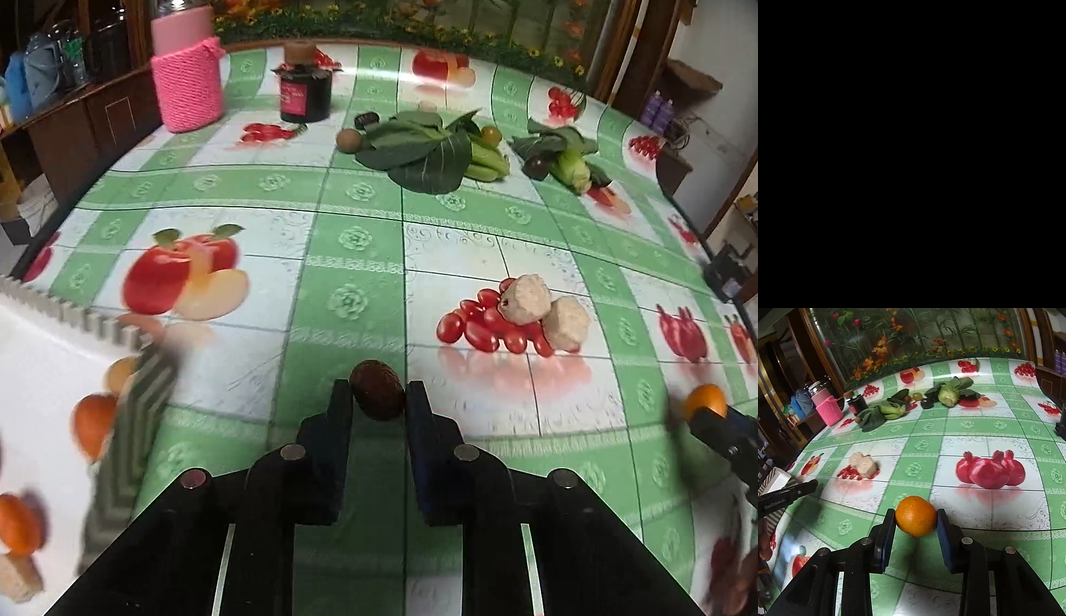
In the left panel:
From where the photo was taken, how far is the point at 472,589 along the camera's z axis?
40mm

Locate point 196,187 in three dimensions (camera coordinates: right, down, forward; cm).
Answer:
(-14.6, -9.8, 22.3)

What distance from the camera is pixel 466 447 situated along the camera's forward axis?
0.259ft

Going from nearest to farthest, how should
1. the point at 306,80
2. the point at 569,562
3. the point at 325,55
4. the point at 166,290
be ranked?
the point at 569,562 → the point at 166,290 → the point at 306,80 → the point at 325,55

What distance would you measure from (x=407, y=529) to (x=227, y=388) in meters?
0.10

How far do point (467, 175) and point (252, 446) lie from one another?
0.26 meters

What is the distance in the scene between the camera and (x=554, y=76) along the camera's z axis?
91.3cm

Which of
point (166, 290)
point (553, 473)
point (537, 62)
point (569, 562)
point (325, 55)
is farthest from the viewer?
point (537, 62)

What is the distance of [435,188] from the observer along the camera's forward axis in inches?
9.56

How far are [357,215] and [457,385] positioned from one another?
5.10 inches

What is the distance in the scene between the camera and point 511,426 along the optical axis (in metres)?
0.14

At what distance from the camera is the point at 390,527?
4.32 inches

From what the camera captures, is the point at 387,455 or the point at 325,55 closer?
the point at 387,455

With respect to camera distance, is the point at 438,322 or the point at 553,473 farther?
the point at 438,322

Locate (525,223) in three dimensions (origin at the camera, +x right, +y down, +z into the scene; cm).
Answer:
(11.7, -6.8, 23.9)

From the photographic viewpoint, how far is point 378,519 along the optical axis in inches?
4.39

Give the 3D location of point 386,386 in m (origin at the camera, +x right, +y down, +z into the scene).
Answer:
(0.003, 0.031, 0.127)

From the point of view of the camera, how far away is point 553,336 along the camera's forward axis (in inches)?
6.53

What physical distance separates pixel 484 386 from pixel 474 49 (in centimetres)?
123.7

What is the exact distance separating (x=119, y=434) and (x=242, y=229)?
0.15 metres

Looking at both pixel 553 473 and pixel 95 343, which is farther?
pixel 95 343

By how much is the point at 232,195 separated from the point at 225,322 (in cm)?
11.4

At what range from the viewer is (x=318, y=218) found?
210 millimetres
